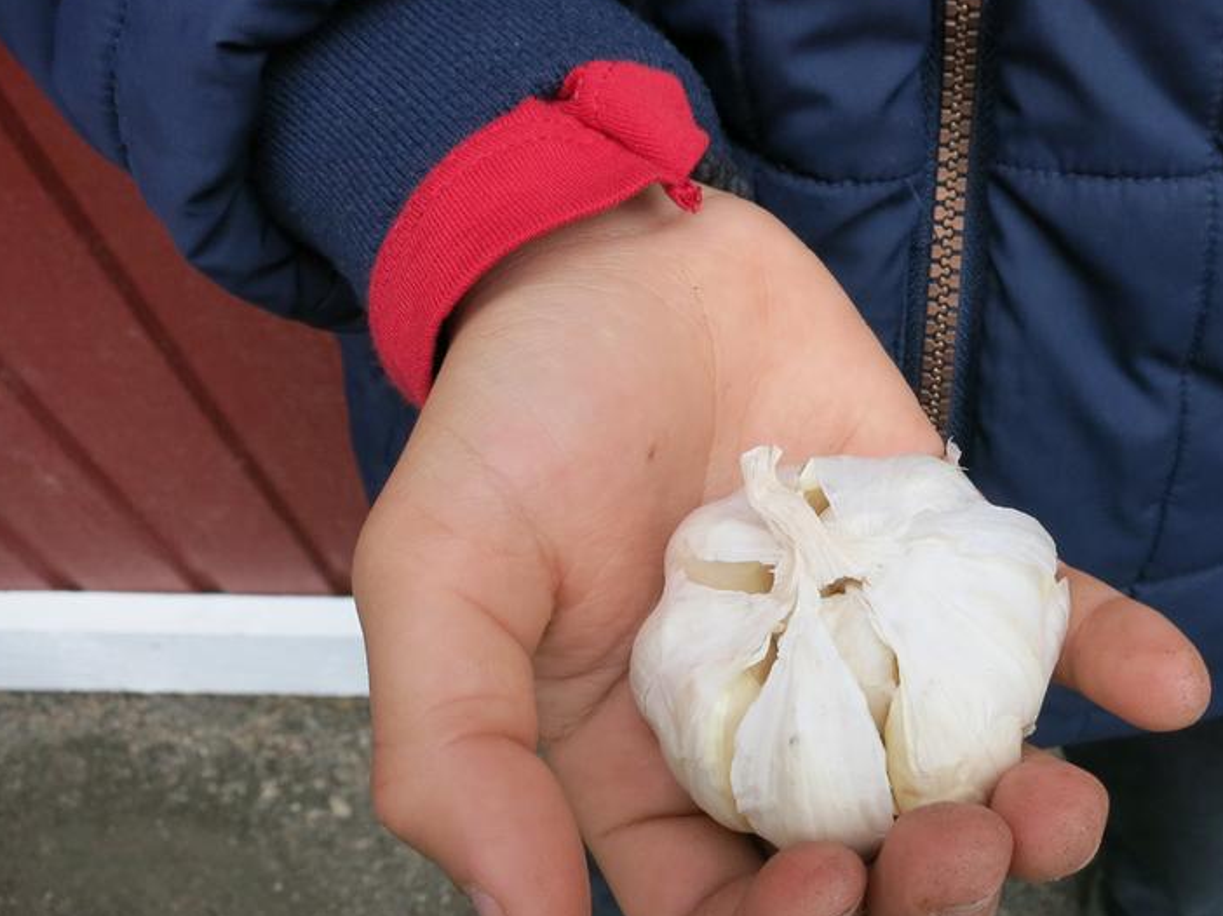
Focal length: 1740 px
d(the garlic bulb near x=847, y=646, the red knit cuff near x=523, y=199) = 8 centimeters
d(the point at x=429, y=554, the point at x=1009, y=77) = 11 centimeters
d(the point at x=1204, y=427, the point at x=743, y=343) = 8 centimeters
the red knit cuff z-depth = 23 centimeters
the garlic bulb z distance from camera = 24 centimeters
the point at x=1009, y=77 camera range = 25 centimeters
